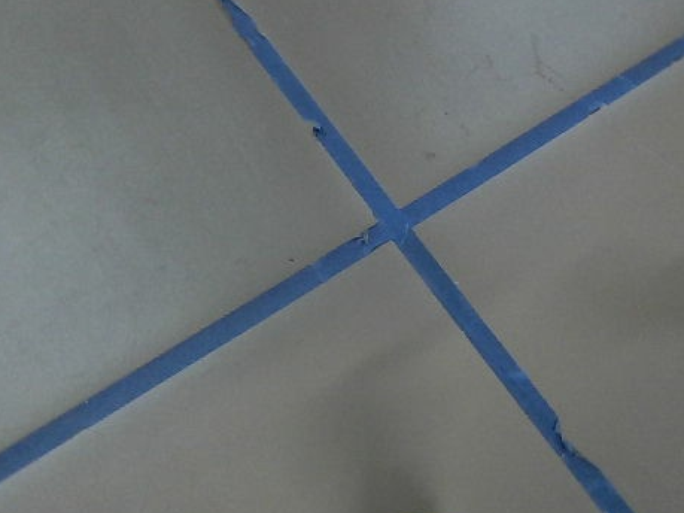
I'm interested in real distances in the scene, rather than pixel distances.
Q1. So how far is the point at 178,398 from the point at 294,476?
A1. 5.5 cm

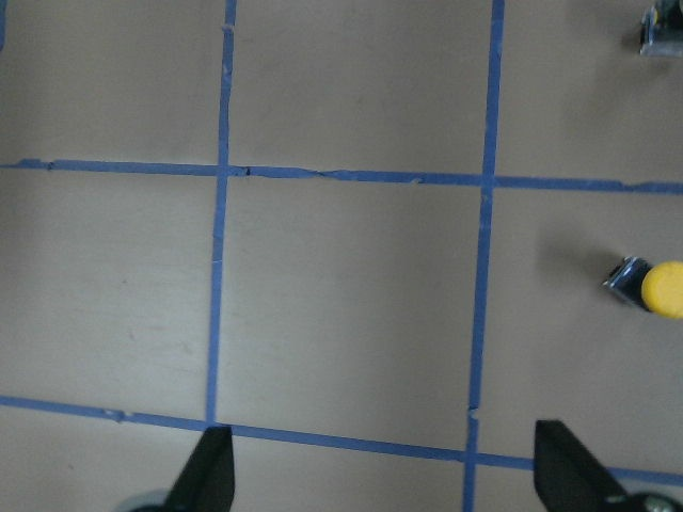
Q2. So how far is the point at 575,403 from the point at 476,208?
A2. 18.5 cm

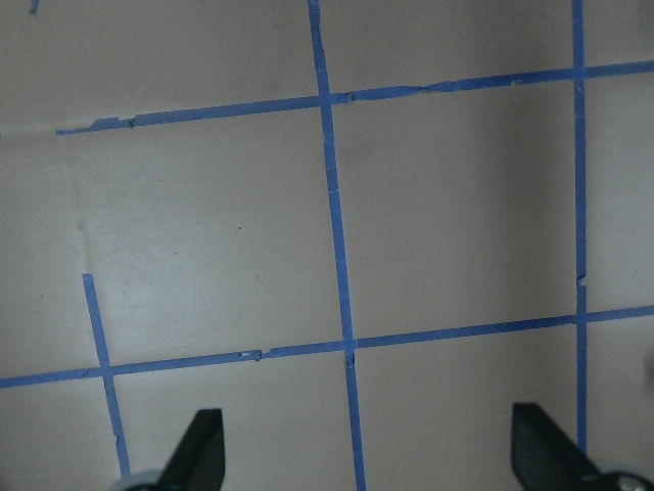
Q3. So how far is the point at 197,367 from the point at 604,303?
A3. 42.2 cm

